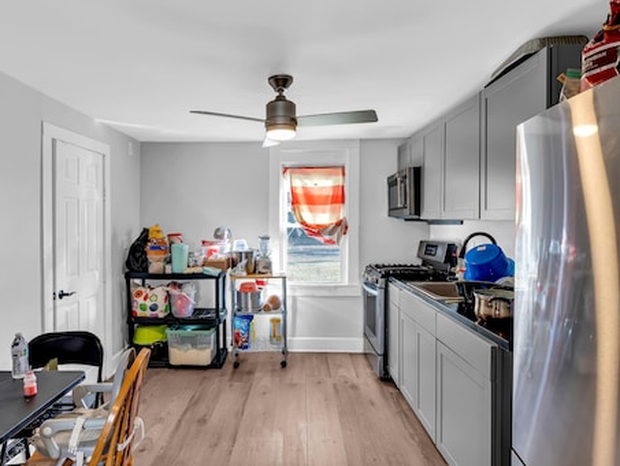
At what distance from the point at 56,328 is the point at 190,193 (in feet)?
6.52

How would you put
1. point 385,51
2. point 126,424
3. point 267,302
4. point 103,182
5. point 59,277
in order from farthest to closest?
point 267,302 → point 103,182 → point 59,277 → point 385,51 → point 126,424

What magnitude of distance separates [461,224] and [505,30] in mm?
2009

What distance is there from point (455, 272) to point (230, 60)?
262cm

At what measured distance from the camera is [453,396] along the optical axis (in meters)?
2.29

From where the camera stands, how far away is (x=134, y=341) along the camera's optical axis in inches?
155

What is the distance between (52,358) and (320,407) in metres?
1.91

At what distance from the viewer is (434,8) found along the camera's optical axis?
175cm

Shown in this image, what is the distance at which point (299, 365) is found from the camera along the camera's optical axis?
4091 millimetres

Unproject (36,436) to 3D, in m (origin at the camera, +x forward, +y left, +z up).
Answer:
(1.58, 1.10, -0.82)

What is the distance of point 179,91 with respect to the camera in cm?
269

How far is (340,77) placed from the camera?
2520 millimetres

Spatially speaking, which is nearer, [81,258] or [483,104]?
[483,104]

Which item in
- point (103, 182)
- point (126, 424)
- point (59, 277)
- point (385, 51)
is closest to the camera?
point (126, 424)

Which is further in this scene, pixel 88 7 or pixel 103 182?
pixel 103 182

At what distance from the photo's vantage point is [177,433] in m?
2.74

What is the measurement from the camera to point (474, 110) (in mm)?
2583

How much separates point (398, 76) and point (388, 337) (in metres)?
2.21

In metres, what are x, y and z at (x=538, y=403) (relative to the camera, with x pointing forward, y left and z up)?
(1.17, -0.61, -0.46)

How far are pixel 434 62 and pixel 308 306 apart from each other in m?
2.86

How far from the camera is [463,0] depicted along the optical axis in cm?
169

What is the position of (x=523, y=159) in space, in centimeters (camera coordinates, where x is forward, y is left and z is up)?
(130, -64, 22)

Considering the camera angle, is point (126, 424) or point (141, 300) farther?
point (141, 300)
